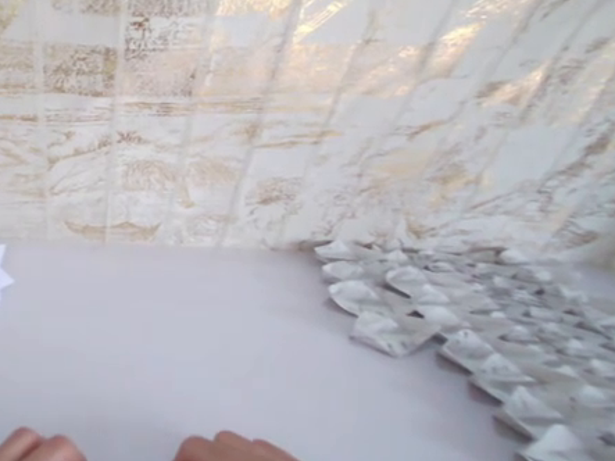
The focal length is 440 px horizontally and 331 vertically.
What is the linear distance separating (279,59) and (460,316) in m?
0.37

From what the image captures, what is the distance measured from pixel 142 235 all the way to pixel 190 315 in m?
0.12

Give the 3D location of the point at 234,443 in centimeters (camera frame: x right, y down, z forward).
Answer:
(-4.8, 16.1, 30.7)

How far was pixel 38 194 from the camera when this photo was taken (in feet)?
1.27

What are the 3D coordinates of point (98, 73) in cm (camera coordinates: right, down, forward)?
(-15.0, -15.6, 29.0)

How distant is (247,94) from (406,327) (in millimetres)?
320

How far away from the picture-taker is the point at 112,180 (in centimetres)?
40.1

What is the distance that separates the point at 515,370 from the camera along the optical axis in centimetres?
50.2

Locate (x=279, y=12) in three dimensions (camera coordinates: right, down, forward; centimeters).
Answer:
(-1.0, -21.2, 30.7)

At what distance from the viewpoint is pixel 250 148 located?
1.389 feet

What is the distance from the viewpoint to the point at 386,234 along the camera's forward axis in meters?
0.62

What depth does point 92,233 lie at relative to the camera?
18.31 inches

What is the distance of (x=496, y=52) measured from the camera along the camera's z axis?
434 millimetres

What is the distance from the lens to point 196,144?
396mm

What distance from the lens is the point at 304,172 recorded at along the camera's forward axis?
18.88 inches

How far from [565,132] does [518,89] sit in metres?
0.10
